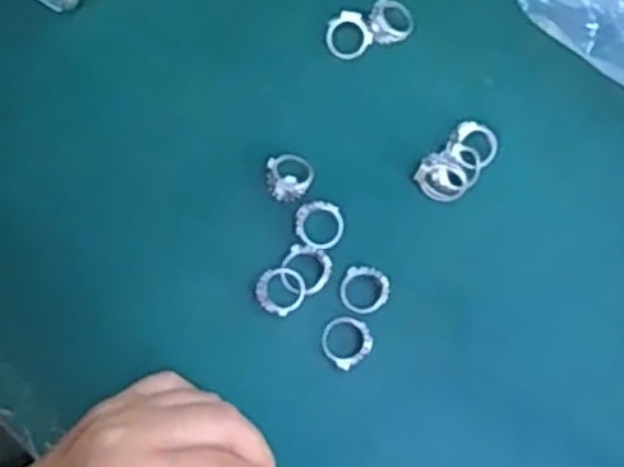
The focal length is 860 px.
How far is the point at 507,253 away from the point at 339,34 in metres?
0.132

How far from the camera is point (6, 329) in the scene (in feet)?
1.284

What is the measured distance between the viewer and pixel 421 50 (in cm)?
42.1

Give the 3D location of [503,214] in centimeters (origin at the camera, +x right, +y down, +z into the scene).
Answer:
(9.0, -0.9, 40.4)

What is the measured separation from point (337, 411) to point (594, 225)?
0.149 meters

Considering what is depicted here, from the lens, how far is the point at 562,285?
0.401 metres

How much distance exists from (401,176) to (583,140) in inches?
3.56

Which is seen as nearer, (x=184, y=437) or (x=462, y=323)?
(x=184, y=437)

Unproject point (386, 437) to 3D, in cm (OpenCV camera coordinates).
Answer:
(3.4, 9.2, 38.8)

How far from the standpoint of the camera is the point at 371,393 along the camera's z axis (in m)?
0.391

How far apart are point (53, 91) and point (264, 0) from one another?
11.1 cm

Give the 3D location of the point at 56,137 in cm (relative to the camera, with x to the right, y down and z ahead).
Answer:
(-12.1, -4.6, 40.8)

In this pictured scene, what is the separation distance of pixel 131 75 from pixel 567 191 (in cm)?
21.5

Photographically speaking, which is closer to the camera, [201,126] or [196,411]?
[196,411]

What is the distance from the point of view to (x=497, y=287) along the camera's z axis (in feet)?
1.309

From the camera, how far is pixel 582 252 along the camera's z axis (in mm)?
403

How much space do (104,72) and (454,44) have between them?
6.72 inches

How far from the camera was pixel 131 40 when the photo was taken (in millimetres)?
417

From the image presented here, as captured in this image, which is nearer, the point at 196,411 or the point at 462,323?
the point at 196,411

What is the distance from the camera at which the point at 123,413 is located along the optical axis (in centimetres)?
35.0

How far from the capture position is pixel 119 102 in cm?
41.0
